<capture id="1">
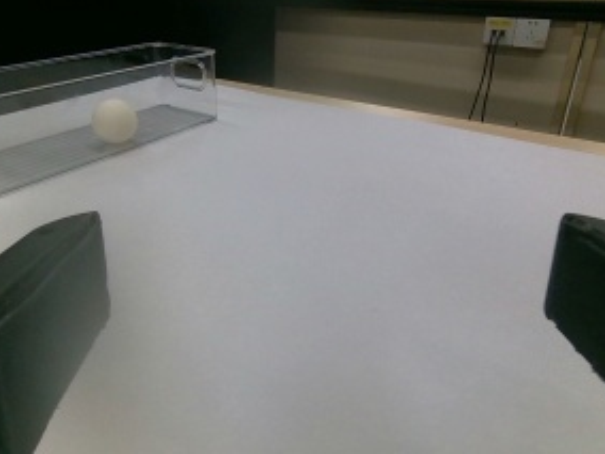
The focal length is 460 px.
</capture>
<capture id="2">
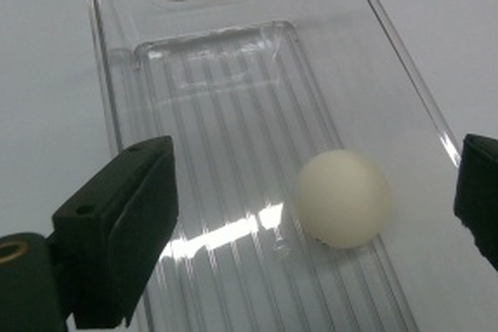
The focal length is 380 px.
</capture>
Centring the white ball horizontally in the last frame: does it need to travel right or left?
Left.
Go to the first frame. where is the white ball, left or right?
Left.
